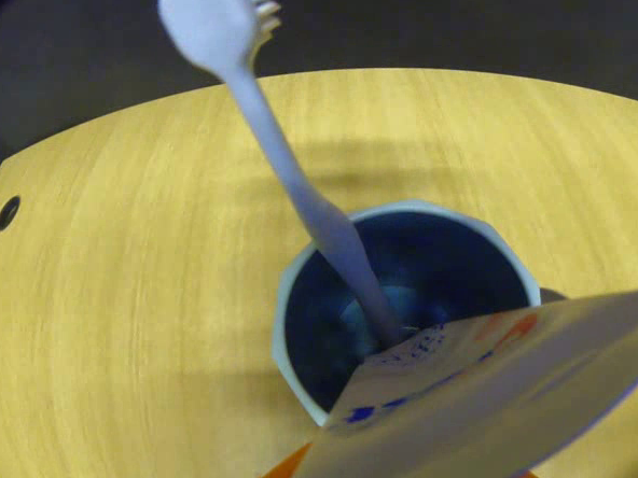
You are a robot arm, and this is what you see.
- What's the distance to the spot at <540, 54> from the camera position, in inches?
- Its depth is about 15 inches.
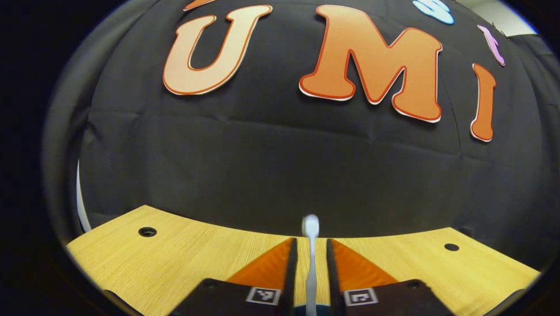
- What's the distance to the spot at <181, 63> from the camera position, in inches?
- Its depth is about 15 inches.
